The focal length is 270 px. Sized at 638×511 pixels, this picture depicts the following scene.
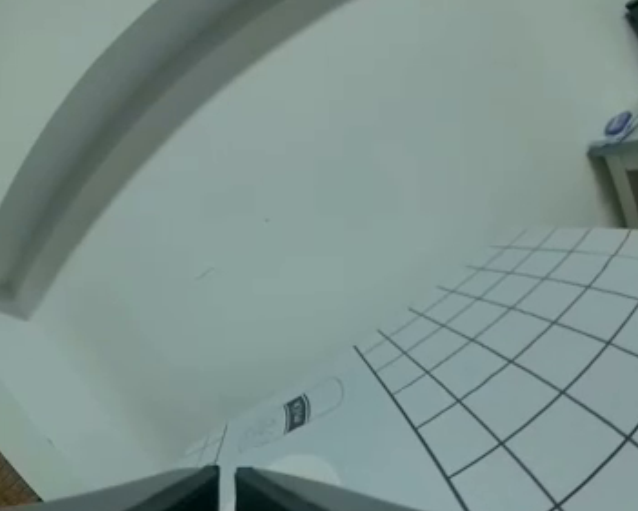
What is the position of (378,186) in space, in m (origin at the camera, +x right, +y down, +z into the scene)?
(0.106, -0.121, 0.512)

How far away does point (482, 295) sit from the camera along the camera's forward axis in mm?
367

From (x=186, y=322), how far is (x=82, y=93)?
1.593 ft

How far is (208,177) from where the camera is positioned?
494mm

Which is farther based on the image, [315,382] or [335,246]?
[335,246]

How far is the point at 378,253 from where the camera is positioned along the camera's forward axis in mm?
519

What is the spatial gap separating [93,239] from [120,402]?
0.426 m

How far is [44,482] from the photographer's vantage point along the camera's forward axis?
32.4cm

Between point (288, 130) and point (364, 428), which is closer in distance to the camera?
point (364, 428)

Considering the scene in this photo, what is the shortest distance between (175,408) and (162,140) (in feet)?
1.964

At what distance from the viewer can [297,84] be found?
19.32 inches

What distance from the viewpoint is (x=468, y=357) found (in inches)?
11.09

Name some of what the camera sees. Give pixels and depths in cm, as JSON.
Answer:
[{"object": "plate", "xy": [304, 464], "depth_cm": 25.4}]

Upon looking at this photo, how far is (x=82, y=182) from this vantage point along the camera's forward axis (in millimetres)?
466

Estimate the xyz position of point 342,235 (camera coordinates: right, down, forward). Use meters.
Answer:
(0.042, -0.036, 0.515)

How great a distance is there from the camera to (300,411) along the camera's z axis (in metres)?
0.365

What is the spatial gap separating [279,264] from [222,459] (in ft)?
1.173
